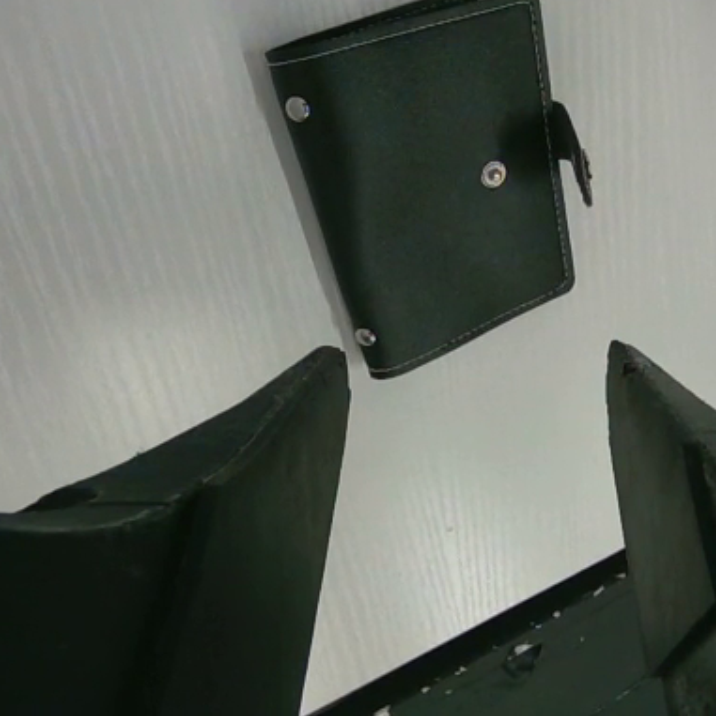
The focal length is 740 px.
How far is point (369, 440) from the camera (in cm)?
25.0
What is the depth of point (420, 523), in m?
0.269
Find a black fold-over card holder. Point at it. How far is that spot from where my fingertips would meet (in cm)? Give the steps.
Where the fingertips would meet: at (474, 364), depth ≈ 14.9 cm
Black fold-over card holder: at (433, 138), depth ≈ 21.7 cm
Forward = object depth - fingertip depth = 21.7 - 14.9 = 6.8 cm
Right of the fingertips ≈ -1.2 cm
Down from the fingertips ≈ -5.8 cm
Total distance = √(forward² + right² + down²) = √(6.8² + (-1.2)² + (-5.8)²) = 9.0 cm
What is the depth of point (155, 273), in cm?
20.3
